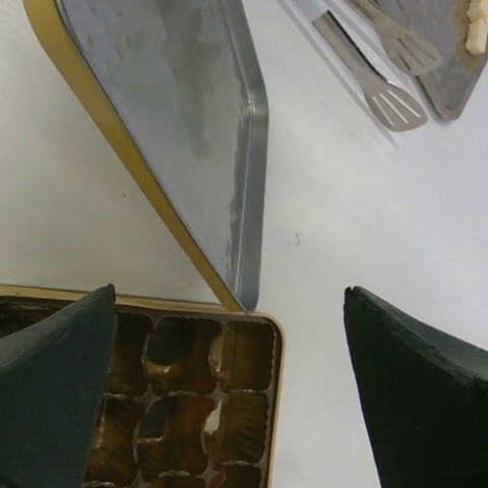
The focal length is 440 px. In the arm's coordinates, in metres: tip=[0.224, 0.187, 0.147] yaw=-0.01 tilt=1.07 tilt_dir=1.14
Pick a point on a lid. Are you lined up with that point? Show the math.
Lid: pixel (154, 58)
Spot straight below the gripper: (88, 280)
Offset right in the picture ≈ -0.018 m (measured in the arm's xy plane; from this camera angle, the point appears right of the landing spot)
Offset up in the picture ≈ 0.086 m
Picture right, in the arm's axes = (cos(yaw), sin(yaw)) = (cos(-0.01), sin(-0.01)) = (1.000, -0.010)
Picture up, in the arm's axes = (-sin(yaw), cos(yaw)) = (0.010, 1.000)
Move = offset right * picture right + offset up * picture up = -0.018 * (1.000, -0.010) + 0.086 * (0.010, 1.000) = (-0.017, 0.086) m
New position = tip + move = (0.224, 0.187) + (-0.017, 0.086) = (0.207, 0.273) m
Length of the move = sqrt((-0.017)^2 + 0.086^2) = 0.088 m
Lined up (within 0.02 m)? 0.088 >= 0.02, so no
